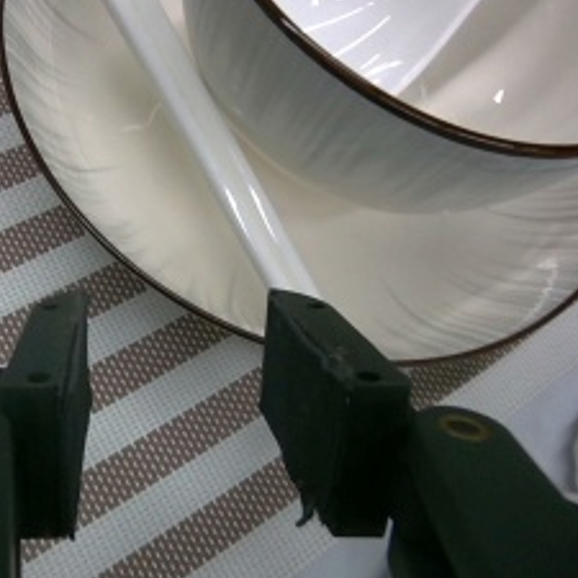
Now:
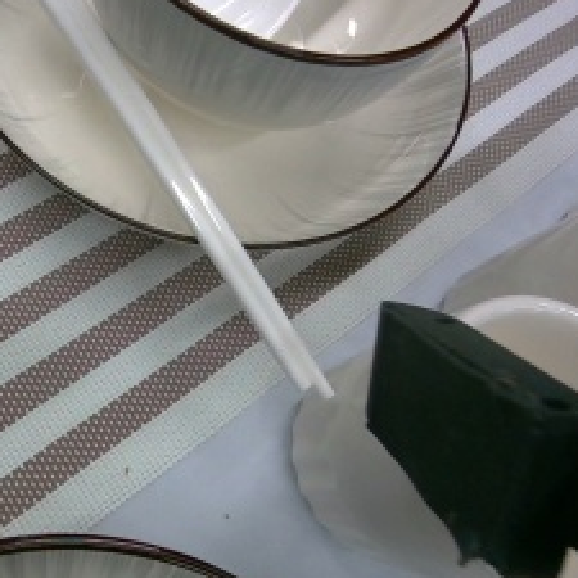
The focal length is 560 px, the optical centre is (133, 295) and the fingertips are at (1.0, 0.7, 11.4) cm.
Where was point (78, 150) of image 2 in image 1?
[149, 212]
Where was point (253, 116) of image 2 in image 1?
[361, 193]
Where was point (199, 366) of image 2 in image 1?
[275, 490]
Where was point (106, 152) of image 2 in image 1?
[184, 217]
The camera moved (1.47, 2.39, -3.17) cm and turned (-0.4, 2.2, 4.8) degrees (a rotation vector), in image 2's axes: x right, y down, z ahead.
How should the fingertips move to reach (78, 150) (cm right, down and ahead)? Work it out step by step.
In image 1: (149, 212)
Lens distortion: small
Without the rotation = (149, 212) rotated by (0.4, -2.2, -4.8) degrees = (120, 208)
Shift in y = 208 - 150 = 58 px
Pixels from centre = 208 - 295 = -87 px
Depth = (focal length * move down - pixels from centre * move ahead) / shift = (560 * 2.39 - (-87) * (-3.17)) / 58 = (1338.4 - 275.79) / 58 = 1062.61 / 58 = 18.3 cm
Right of the camera = (x - centre x) * depth / focal length = (78 - 133) * 18.3 / 560 = -1.8 cm
Down from the camera = (y - centre y) * depth / focal length = (150 - 295) * 18.3 / 560 = -4.7 cm
Offset = (right, down, depth) - fingertips = (-1.8, -4.7, 18.3) - (1.0, 0.7, 11.4) = (-2.8, -5.4, 6.9) cm
Between the fingers? no
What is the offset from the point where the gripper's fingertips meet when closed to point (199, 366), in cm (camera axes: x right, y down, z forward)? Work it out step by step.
In image 1: (275, 490)
Lens distortion: small
Without the rotation = (275, 490) rotated by (0.4, -2.2, -4.8) degrees = (267, 472)
Shift in y = 472 - 366 = 106 px
Pixels from centre = 472 - 295 = 177 px
Depth = (focal length * move down - pixels from centre * move ahead) / shift = (560 * 2.39 - 177 * (-3.17)) / 106 = (1338.4 - (-561.09)) / 106 = 1899.49 / 106 = 17.9 cm
Right of the camera = (x - centre x) * depth / focal length = (199 - 133) * 17.9 / 560 = 2.1 cm
Down from the camera = (y - centre y) * depth / focal length = (366 - 295) * 17.9 / 560 = 2.3 cm
Offset = (right, down, depth) - fingertips = (2.1, 2.3, 17.9) - (1.0, 0.7, 11.4) = (1.1, 1.6, 6.5) cm
Between the fingers? no
